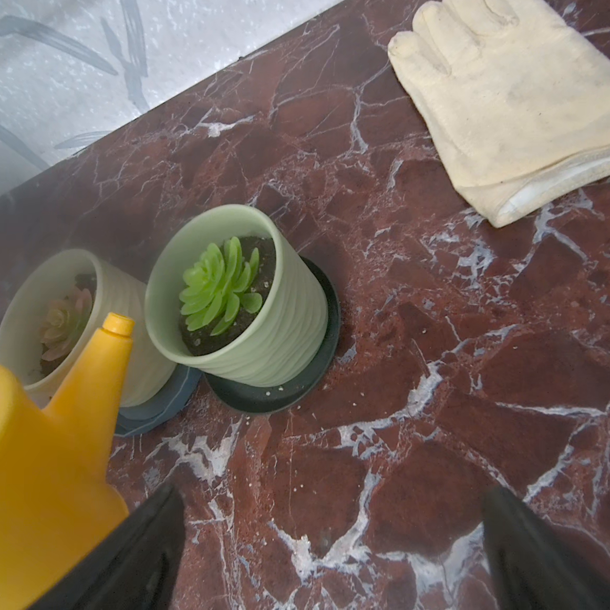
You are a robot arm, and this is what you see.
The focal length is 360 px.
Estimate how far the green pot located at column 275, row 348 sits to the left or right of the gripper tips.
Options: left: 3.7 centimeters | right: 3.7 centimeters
left: 3.7 centimeters
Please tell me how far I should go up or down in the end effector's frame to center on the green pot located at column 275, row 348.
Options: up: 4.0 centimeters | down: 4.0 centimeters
down: 4.0 centimeters
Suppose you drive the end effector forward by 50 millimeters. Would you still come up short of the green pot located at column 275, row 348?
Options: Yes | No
Yes
